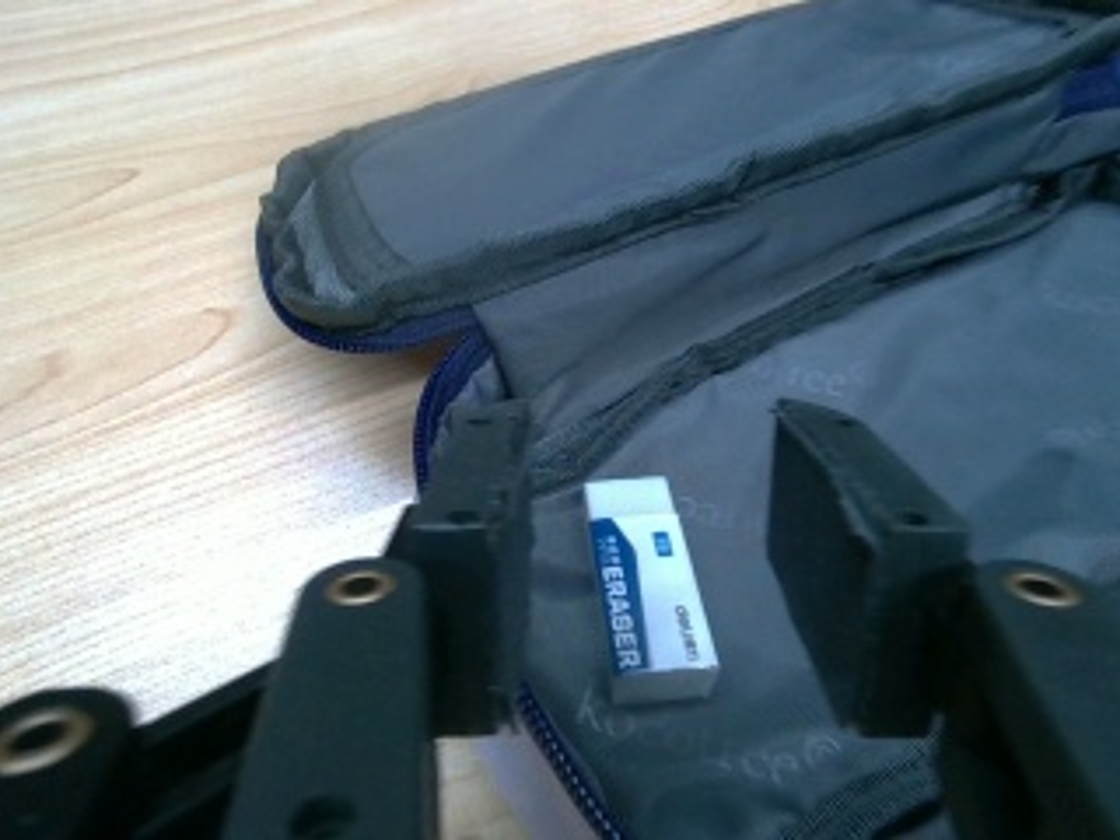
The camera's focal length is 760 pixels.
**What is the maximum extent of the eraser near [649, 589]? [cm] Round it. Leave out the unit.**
4

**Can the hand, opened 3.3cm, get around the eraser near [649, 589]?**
Yep

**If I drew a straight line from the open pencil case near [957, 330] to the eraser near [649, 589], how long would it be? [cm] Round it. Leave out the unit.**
11

